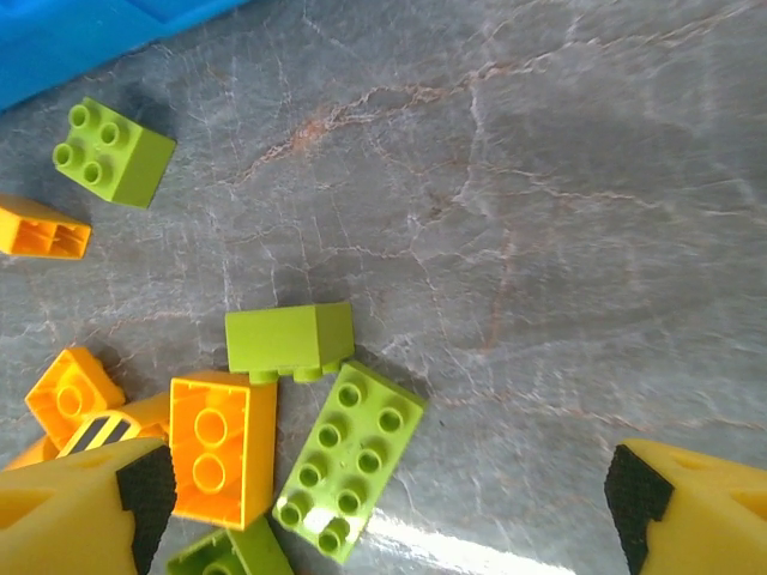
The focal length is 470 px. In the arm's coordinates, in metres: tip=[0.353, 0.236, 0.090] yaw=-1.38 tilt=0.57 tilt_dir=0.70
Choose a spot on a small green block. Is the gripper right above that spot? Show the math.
Small green block: pixel (363, 430)
Where the gripper would land: (451, 393)
Error right in the picture ≈ -0.028 m
Error up in the picture ≈ -0.012 m
Picture right, in the arm's axes = (cos(yaw), sin(yaw)) = (cos(-1.38), sin(-1.38)) = (0.190, -0.982)
Picture up, in the arm's axes = (-sin(yaw), cos(yaw)) = (0.982, 0.190)
Move = error right × picture right + error up × picture up = -0.028 × (0.190, -0.982) + (-0.012) × (0.982, 0.190) = (-0.017, 0.025) m
Target = tip + move = (0.353, 0.236) + (-0.017, 0.025) = (0.336, 0.261) m
Length of the move = √((-0.017)² + 0.025²) = 0.030 m
Lined up (within 0.02 m)? 0.030 ≥ 0.02, so no
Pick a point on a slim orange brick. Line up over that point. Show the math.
Slim orange brick: pixel (222, 416)
Where the gripper would land: (451, 393)
Error right in the picture ≈ -0.075 m
Error up in the picture ≈ -0.008 m
Picture right, in the arm's axes = (cos(yaw), sin(yaw)) = (cos(-1.38), sin(-1.38)) = (0.190, -0.982)
Picture up, in the arm's axes = (-sin(yaw), cos(yaw)) = (0.982, 0.190)
Move = error right × picture right + error up × picture up = -0.075 × (0.190, -0.982) + (-0.008) × (0.982, 0.190) = (-0.022, 0.072) m
Target = tip + move = (0.353, 0.236) + (-0.022, 0.072) = (0.331, 0.308) m
Length of the move = √((-0.022)² + 0.072²) = 0.075 m
Lined up already (within 0.02 m)? 0.075 ≥ 0.02, so no
